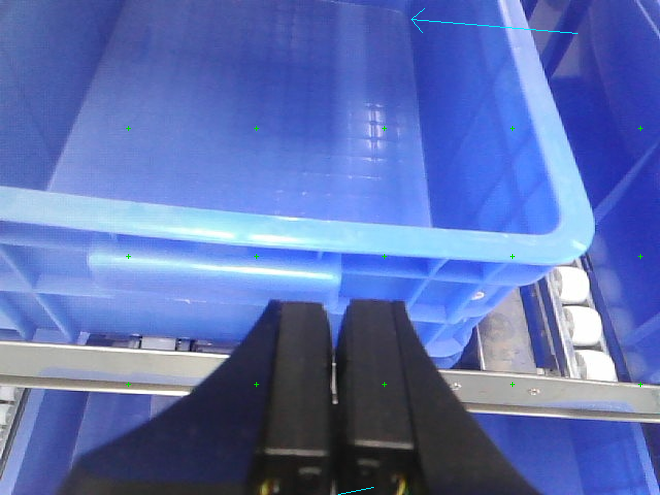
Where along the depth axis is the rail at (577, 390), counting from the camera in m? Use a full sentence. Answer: The camera is separated from the rail at (577, 390) by 0.342 m.
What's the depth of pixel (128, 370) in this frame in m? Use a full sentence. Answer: The estimated depth of pixel (128, 370) from the camera is 0.327 m.
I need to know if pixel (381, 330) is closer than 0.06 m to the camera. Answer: No
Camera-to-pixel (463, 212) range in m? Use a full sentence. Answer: The estimated depth of pixel (463, 212) from the camera is 0.344 m.
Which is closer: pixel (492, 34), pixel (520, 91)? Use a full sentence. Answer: The nearer to the camera, of pixel (492, 34) and pixel (520, 91), is pixel (520, 91).
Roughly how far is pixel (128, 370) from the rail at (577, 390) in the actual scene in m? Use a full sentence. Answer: In the real scene, pixel (128, 370) and the rail at (577, 390) are separated by 0.295 m, point to point.
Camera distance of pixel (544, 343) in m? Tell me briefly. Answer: From the lens, pixel (544, 343) is about 0.374 m away.
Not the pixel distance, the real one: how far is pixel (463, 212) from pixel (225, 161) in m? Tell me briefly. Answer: The Euclidean distance from pixel (463, 212) to pixel (225, 161) measures 0.195 m.
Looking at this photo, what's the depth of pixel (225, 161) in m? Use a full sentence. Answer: From the viewpoint of this photo, pixel (225, 161) is 0.420 m away.
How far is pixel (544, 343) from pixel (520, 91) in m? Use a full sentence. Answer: The segment joining pixel (544, 343) and pixel (520, 91) has a length of 0.192 m.
